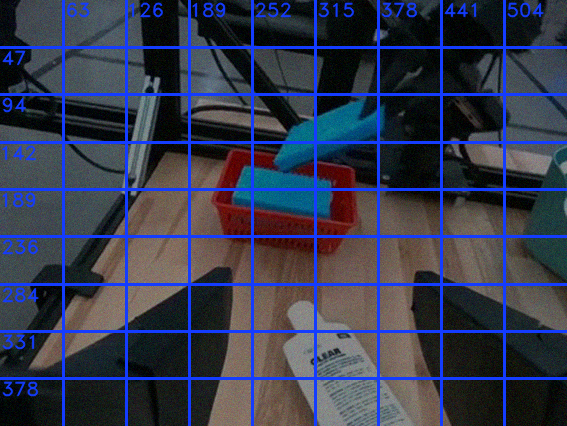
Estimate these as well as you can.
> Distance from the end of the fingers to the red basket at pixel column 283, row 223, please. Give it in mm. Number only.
341
